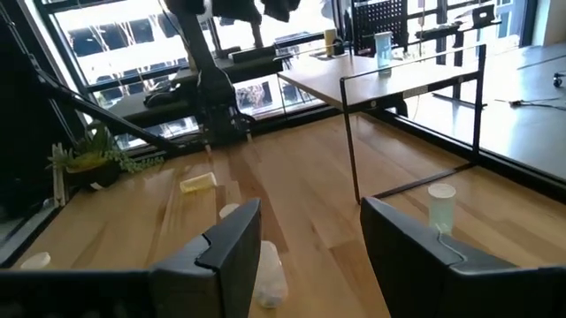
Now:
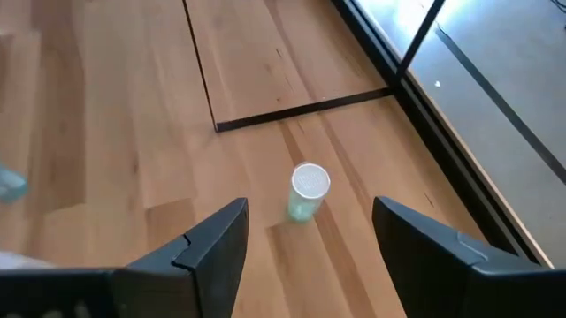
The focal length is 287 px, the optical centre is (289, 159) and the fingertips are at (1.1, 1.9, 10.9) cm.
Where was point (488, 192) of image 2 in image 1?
out of view
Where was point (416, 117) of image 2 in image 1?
[503, 169]
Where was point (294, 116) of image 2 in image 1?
[409, 188]
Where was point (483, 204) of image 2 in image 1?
out of view
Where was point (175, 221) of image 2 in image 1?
[352, 253]
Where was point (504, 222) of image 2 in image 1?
out of view
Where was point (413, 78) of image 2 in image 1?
[486, 149]
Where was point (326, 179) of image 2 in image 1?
[452, 189]
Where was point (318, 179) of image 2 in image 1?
[447, 189]
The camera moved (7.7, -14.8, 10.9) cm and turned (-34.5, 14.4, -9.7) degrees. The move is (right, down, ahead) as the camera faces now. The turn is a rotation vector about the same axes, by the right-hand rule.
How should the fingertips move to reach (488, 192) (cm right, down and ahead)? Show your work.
Same point in image 1: out of view, so can't triangulate
Depth ≈ 25.3 cm
Right of the camera ≈ 17.8 cm
Down from the camera ≈ 2.9 cm
From the fingertips = (right, down, depth) − fingertips = (17.8, 2.9, 25.3) − (1.1, 1.9, 10.9) = (16.7, 1.0, 14.4) cm
If I closed now, would that point be between the fingertips? no
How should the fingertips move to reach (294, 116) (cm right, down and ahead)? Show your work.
Same point in image 1: (409, 188)
Lens distortion: small
Corrected for the turn = (409, 188) rotated by (34.5, -14.4, 9.7) degrees = (346, 22)
Disparity in y = 22 − 116 = -94 px
Pixels from centre = 22 − 159 = -137 px
Depth = (focal length × move down − pixels from centre × move ahead) ÷ disparity = (287 × (-14.8) − (-137) × 10.9) ÷ (-94) = (-4247.6 − (-1493.3)) ÷ (-94) = -2754.3 ÷ (-94) = 29.3 cm
Right of the camera = (x − centre x) × depth ÷ focal length = (294 − 289) × 29.3 ÷ 287 = 0.5 cm
Down from the camera = (y − centre y) × depth ÷ focal length = (116 − 159) × 29.3 ÷ 287 = -4.4 cm
From the fingertips = (right, down, depth) − fingertips = (0.5, -4.4, 29.3) − (1.1, 1.9, 10.9) = (-0.6, -6.3, 18.4) cm
If I closed now, would that point be between the fingertips? no
